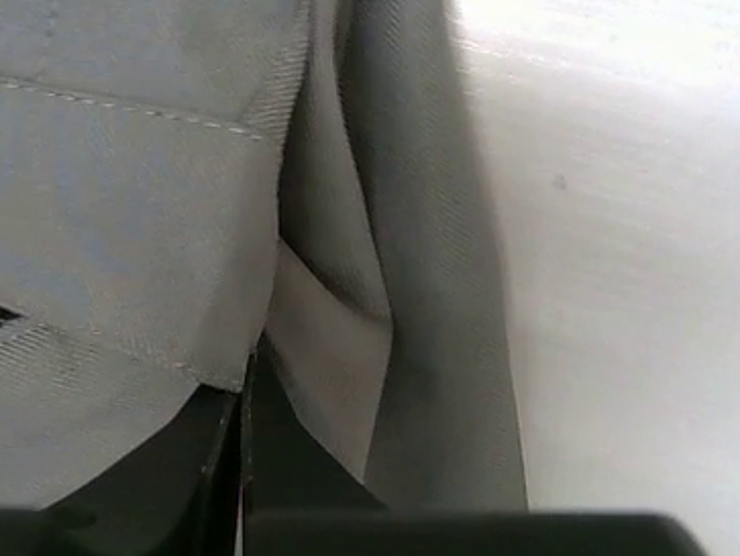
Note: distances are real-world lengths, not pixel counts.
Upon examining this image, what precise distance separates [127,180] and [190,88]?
0.02m

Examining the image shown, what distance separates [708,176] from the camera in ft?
0.50

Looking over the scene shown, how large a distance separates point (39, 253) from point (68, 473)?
0.166ft

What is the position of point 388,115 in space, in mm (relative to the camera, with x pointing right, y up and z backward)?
(3, 31, -153)

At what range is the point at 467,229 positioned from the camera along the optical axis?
0.528 feet

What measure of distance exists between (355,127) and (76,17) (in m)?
0.06

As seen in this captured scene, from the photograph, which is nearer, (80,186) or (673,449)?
(80,186)

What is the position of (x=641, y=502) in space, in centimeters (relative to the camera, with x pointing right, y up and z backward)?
(5.9, -4.9, -18.1)

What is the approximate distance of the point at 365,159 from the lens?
0.16 m

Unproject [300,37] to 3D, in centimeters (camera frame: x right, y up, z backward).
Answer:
(-1.2, 4.0, -13.4)

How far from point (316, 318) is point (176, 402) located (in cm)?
3.3

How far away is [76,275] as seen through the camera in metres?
0.14

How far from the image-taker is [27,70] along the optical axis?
5.64 inches

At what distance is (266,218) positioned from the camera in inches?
5.43

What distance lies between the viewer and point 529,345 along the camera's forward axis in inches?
6.77

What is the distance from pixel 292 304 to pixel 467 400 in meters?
0.04

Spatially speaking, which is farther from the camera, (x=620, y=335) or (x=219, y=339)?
(x=620, y=335)

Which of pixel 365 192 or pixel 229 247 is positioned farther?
pixel 365 192

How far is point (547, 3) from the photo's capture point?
14.7 cm

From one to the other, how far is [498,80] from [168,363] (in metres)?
0.08

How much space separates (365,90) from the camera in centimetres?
15.2
